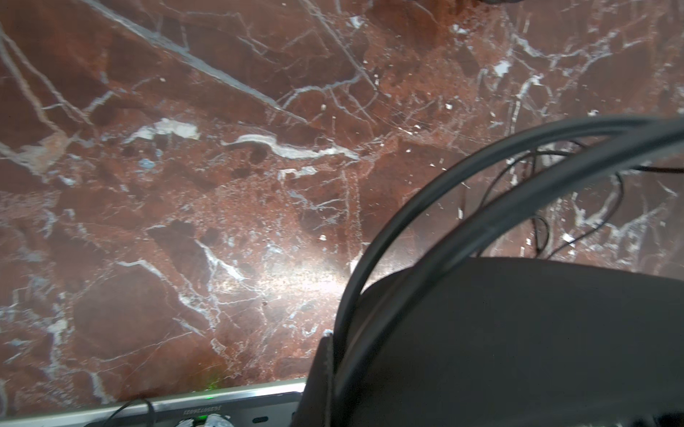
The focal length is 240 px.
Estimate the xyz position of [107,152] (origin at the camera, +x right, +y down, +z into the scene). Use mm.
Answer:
(-189, -46, 197)

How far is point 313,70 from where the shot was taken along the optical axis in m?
0.226

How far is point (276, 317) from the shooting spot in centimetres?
25.3

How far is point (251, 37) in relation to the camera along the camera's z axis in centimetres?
21.0

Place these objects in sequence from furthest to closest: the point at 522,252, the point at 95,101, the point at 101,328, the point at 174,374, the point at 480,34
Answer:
the point at 522,252 > the point at 480,34 > the point at 174,374 > the point at 101,328 > the point at 95,101

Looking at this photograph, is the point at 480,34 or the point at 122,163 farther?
the point at 480,34

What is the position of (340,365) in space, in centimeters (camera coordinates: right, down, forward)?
(-0.1, 4.2, 7.3)

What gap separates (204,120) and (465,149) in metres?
0.269

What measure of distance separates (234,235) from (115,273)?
0.330 feet

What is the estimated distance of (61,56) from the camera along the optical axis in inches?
7.15

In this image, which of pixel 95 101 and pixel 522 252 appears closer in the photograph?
pixel 95 101

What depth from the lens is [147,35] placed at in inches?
7.58

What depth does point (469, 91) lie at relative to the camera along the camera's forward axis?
26.9cm

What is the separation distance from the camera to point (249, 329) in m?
0.248

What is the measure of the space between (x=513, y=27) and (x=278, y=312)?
15.32 inches

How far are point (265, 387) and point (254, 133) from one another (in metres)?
0.246

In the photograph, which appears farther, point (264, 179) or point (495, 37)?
point (495, 37)

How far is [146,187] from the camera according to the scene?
207 millimetres

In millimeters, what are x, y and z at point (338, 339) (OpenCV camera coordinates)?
(-1, 43, 89)

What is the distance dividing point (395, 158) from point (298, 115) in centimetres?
10.7

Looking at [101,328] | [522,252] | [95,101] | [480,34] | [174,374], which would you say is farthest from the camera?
[522,252]

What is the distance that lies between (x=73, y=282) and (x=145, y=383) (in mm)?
108

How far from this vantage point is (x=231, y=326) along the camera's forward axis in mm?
243
